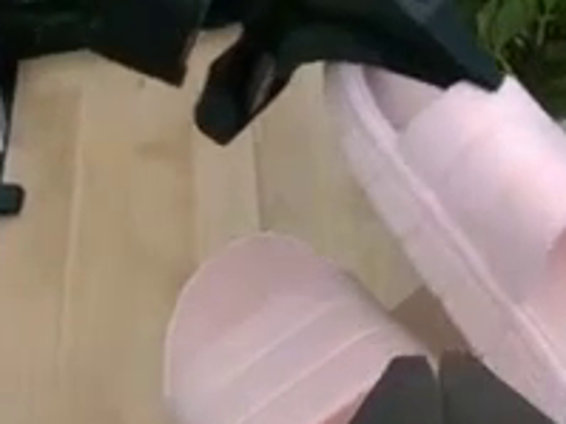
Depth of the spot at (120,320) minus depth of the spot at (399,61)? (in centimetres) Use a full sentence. The depth of the spot at (120,320) exceeds that of the spot at (399,61) by 29.6 cm.
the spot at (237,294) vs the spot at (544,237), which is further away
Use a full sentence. Between the spot at (237,294) and the spot at (544,237), the one lying at greater depth is the spot at (237,294).
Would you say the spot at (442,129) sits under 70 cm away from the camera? Yes.
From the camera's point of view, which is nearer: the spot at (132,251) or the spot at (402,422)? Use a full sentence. In the depth comparison of the spot at (132,251) and the spot at (402,422), the closer one is the spot at (402,422).
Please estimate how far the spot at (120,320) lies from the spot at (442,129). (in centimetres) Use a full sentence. distance from the spot at (120,320) to the spot at (442,129) is roughly 36.2 cm
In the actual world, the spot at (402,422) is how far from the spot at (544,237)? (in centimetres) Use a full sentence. As the crow flies, the spot at (402,422) to the spot at (544,237) is 22.3 cm.
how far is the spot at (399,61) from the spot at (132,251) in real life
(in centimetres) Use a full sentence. The spot at (132,251) and the spot at (399,61) are 37.4 cm apart.
